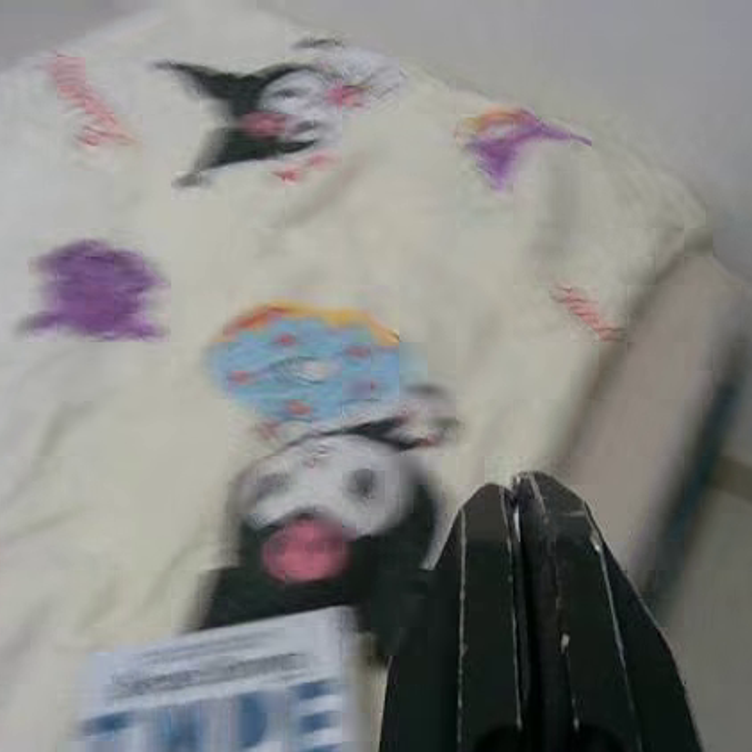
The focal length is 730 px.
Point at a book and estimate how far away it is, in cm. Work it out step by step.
Pixel: (214, 731)
Edges: (77, 731), (359, 731)
Size in the image = 359 - 77 = 282 px
Physical size: about 14.1 cm
Depth = focal length * physical size / size in the image = 730 * 14.1 / 282 = 36.5 cm
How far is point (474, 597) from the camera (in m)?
0.08
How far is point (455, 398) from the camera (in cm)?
52.1
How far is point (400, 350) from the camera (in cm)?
53.8
